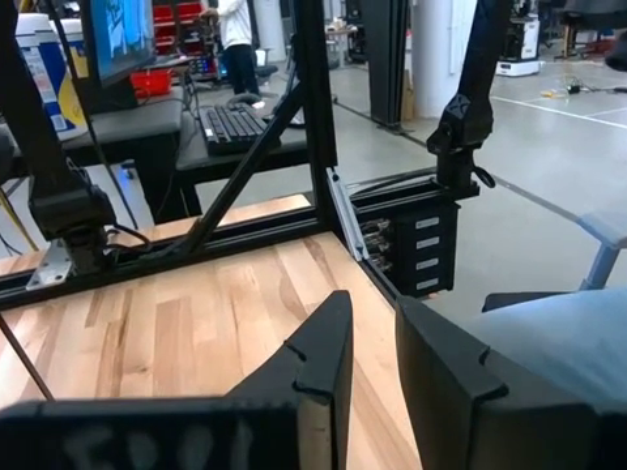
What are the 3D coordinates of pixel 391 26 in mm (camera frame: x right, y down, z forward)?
(614, -1641, 3303)

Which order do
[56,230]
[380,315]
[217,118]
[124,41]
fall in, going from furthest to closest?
[217,118]
[124,41]
[56,230]
[380,315]

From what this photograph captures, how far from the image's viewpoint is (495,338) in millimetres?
676

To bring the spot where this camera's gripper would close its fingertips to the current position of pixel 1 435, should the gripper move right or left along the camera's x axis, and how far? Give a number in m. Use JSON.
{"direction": "left", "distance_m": 0.043}

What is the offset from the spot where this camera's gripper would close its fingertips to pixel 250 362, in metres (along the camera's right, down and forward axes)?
(-0.082, 0.114, 0.338)

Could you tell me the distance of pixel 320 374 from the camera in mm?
65

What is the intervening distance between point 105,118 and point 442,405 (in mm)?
1098

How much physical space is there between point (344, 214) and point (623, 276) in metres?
1.676

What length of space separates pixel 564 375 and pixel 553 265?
1418mm

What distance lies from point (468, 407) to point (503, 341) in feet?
2.255

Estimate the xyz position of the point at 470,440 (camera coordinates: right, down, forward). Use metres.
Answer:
(0.023, 0.030, 0.060)

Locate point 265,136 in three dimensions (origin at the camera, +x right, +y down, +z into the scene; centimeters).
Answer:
(-6.5, -13.7, 59.3)

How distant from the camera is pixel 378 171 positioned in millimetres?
2972

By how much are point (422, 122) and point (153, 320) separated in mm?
3744

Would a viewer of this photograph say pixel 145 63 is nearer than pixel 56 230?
No

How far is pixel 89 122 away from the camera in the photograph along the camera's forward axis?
81.3 cm

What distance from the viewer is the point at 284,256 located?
633 mm

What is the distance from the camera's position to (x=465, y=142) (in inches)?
26.66

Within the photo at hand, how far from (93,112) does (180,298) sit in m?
0.694

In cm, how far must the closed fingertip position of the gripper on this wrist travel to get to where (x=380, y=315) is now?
38.9

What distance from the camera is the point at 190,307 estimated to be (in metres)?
0.547

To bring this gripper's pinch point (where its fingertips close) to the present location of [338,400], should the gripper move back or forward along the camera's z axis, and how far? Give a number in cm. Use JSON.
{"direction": "back", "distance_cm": 3.6}

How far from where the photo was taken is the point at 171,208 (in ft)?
3.086

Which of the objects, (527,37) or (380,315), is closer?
(380,315)

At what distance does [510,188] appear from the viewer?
102.33 inches

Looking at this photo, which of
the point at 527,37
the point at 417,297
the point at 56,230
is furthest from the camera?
the point at 527,37
